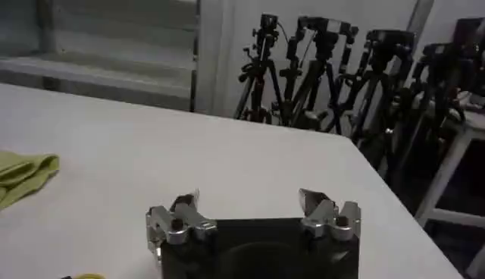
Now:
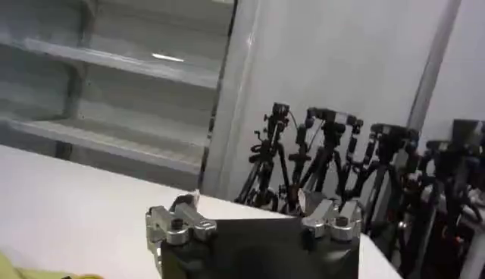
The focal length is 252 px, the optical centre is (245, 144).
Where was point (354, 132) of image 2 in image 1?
[348, 41]
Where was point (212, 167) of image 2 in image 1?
[203, 90]
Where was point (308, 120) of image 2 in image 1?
[299, 31]
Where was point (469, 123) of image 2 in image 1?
[472, 23]
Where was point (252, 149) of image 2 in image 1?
[243, 69]
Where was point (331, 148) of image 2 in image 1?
[323, 61]
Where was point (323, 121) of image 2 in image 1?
[315, 32]
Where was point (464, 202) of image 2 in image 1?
[452, 105]
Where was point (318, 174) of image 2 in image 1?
[310, 88]
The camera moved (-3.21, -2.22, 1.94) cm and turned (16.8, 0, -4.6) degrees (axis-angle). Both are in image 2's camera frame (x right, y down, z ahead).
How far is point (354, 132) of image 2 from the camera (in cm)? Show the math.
In image 1: (348, 41)
Lens distortion: small
Without the rotation = (348, 41) rotated by (-16.8, 0, 4.6) degrees = (346, 128)
Disparity in x = 346 - 354 = -8 px, too small to triangulate
Depth by eye ~ 120.8 cm
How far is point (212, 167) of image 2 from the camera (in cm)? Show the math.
In image 1: (203, 90)
Lens distortion: small
Without the rotation = (203, 90) rotated by (-16.8, 0, 4.6) degrees = (205, 162)
Disparity in x = 205 - 212 = -7 px, too small to triangulate
Depth by eye ~ 110.0 cm
